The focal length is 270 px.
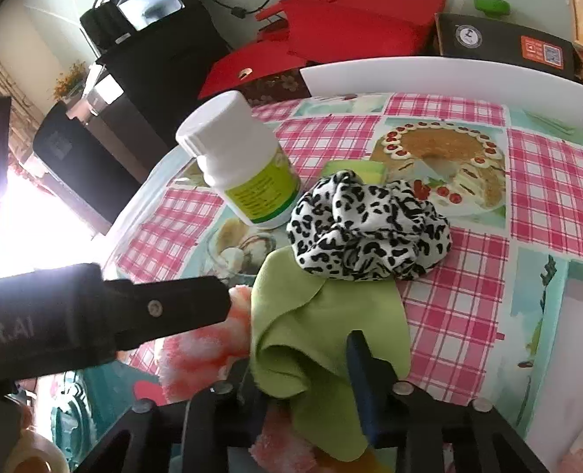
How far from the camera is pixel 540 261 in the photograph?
0.342 feet

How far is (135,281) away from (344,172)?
0.242m

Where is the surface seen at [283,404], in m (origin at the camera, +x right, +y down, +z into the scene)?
(-0.004, 0.067, 0.092)

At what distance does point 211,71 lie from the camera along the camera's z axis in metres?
0.538

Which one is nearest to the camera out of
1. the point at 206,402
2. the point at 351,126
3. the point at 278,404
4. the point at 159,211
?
the point at 206,402

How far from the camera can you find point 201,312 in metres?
0.090

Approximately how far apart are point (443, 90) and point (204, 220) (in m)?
0.314

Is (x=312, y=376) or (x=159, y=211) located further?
(x=159, y=211)

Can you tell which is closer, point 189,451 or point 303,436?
point 189,451

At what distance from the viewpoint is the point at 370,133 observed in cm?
22.9

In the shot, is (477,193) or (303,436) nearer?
(303,436)

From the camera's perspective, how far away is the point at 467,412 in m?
0.055

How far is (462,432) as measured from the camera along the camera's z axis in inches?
2.01

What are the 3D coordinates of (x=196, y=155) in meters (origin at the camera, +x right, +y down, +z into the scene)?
(-0.060, -0.052, 0.158)

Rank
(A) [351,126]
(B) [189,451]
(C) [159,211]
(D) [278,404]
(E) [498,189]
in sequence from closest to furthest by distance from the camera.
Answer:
(B) [189,451] < (D) [278,404] < (E) [498,189] < (A) [351,126] < (C) [159,211]

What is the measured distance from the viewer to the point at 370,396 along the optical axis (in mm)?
68

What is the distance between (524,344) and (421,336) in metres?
0.058

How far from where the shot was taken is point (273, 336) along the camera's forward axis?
102mm

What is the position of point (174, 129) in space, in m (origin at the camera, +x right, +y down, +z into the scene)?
(-0.283, -0.263, 0.569)

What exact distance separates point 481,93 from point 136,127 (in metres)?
0.840

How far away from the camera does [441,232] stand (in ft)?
0.414

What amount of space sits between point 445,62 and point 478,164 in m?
0.169

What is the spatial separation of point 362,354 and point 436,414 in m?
0.039
